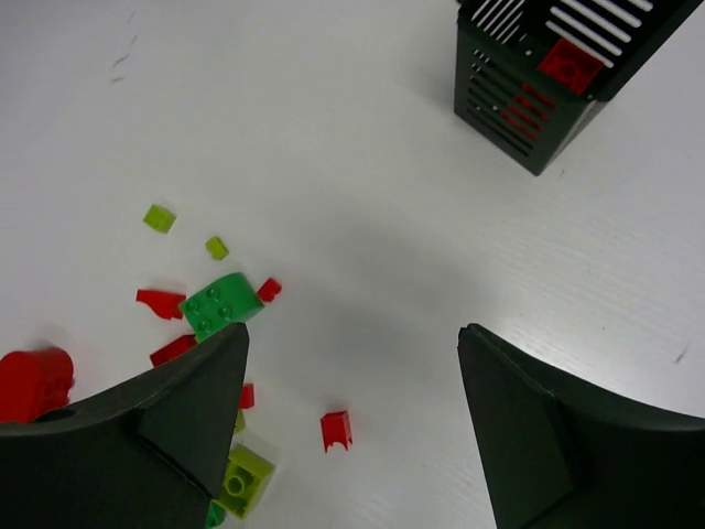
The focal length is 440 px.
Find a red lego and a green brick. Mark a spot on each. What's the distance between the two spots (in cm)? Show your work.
Red lego: pixel (334, 423), depth ≈ 28.5 cm
Green brick: pixel (228, 300), depth ≈ 29.9 cm
Difference across the image ≈ 10.9 cm
Depth difference = 29.9 − 28.5 = 1.4 cm
Total distance = √(difference across the image² + depth difference²) = √(10.9² + 1.4²) = 11.0 cm
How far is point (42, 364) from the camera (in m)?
0.320
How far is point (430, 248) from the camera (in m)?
0.298
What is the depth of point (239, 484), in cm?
28.8
